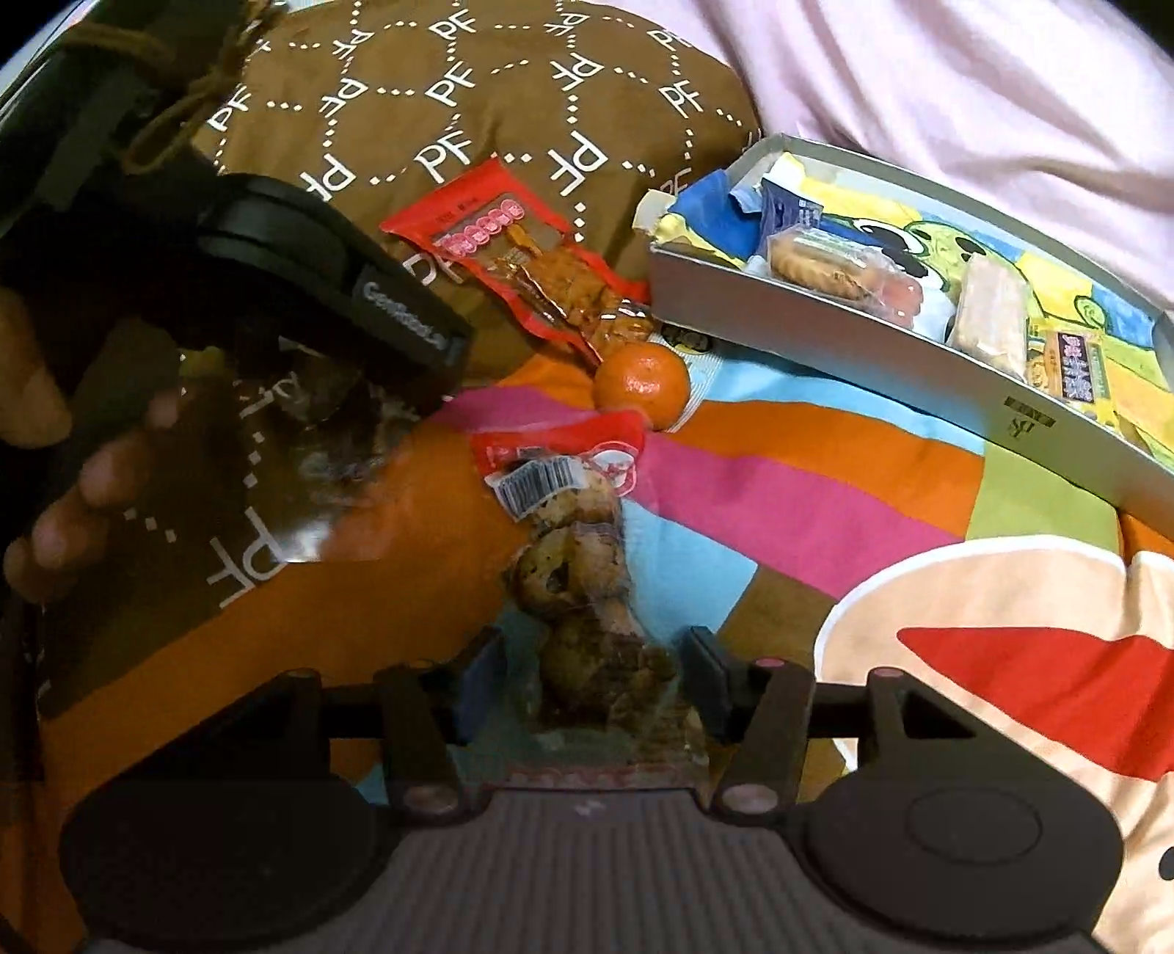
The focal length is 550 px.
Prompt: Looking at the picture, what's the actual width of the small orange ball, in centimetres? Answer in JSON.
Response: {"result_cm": 3.6}

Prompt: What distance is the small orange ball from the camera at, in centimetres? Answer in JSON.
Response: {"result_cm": 19.7}

